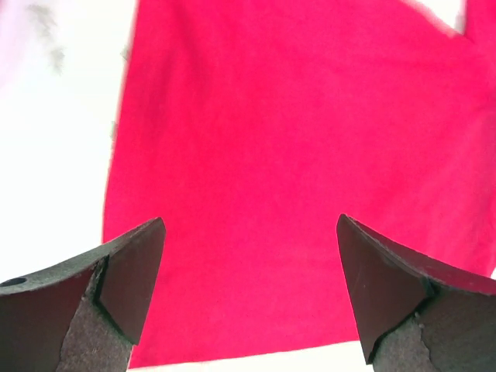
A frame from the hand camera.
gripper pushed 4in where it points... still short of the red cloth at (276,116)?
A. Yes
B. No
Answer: A.
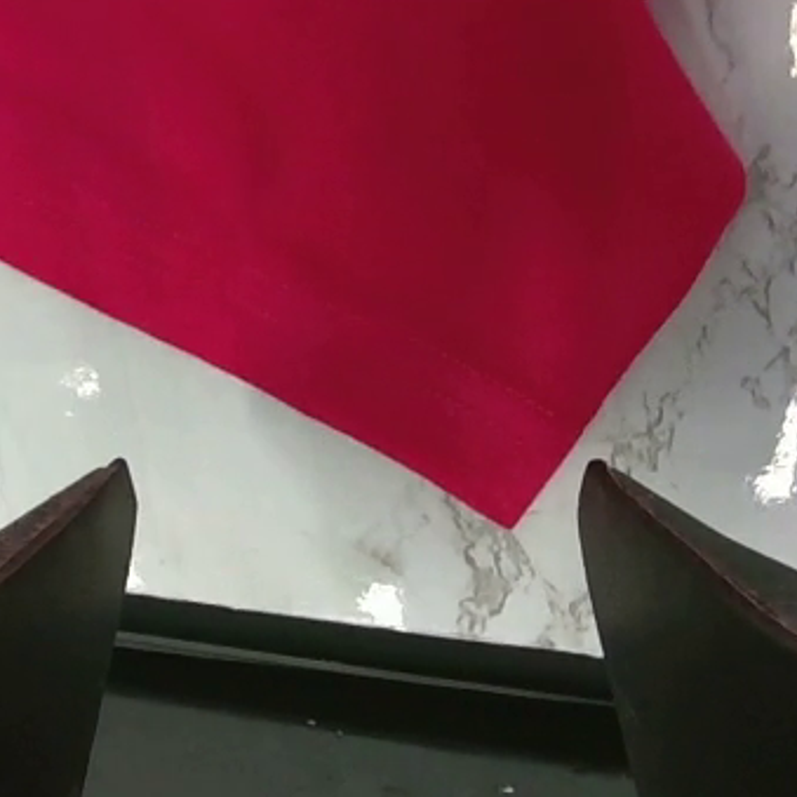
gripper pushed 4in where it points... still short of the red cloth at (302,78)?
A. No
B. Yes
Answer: A.
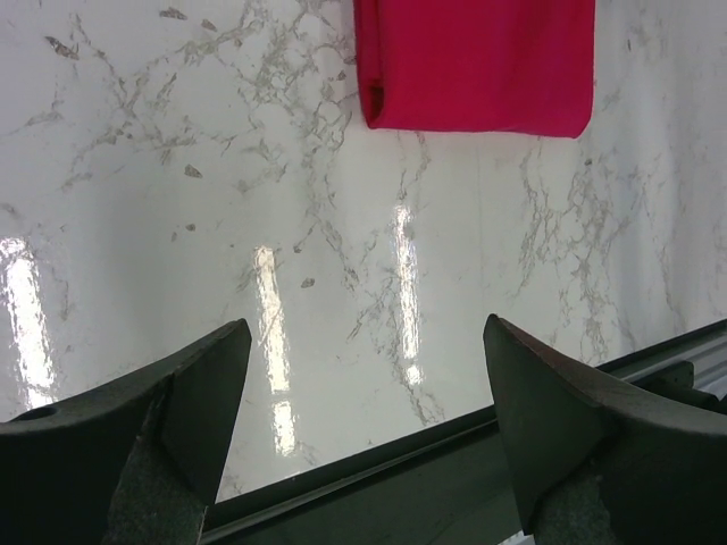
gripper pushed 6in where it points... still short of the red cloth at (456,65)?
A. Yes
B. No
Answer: A.
